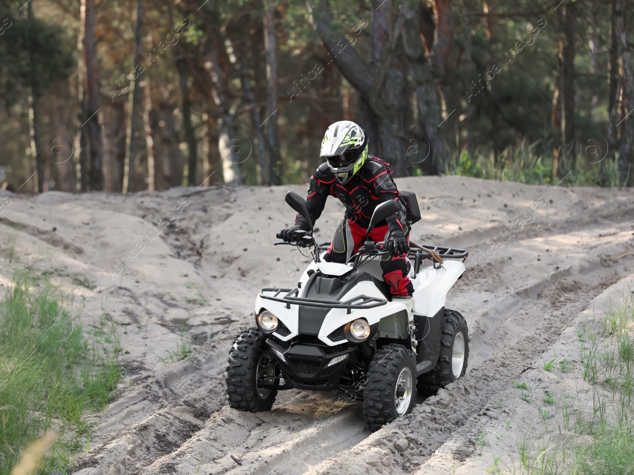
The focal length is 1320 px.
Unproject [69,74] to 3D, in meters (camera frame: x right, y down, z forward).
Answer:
(-6.90, -4.56, 36.92)

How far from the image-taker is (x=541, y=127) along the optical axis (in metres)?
44.8

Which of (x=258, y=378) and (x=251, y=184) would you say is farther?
(x=251, y=184)

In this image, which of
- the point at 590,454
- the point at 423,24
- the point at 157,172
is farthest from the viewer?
the point at 157,172

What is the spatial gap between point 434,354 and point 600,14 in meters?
29.7

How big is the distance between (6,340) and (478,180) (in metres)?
16.0

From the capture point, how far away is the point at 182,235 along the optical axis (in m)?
22.4

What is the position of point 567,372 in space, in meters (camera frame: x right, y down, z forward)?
(2.11, 1.14, 11.13)

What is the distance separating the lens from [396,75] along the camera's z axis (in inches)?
1162

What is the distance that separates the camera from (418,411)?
9956 millimetres

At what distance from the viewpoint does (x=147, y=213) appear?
78.4ft

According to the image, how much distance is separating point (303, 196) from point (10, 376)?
14217mm

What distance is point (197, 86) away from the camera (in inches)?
1860

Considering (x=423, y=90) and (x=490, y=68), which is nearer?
(x=423, y=90)

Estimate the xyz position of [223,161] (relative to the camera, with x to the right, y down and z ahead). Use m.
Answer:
(-2.83, -2.31, 40.02)

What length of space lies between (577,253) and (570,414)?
34.3 feet

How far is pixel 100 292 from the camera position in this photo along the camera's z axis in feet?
53.1

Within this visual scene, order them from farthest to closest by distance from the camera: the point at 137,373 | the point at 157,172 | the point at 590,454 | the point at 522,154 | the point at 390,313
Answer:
the point at 157,172
the point at 522,154
the point at 137,373
the point at 390,313
the point at 590,454

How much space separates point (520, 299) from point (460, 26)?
27695 mm

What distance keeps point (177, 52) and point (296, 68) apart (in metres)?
5.82

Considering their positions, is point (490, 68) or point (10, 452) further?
point (490, 68)

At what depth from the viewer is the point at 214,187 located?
91.0ft

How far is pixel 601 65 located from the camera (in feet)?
167
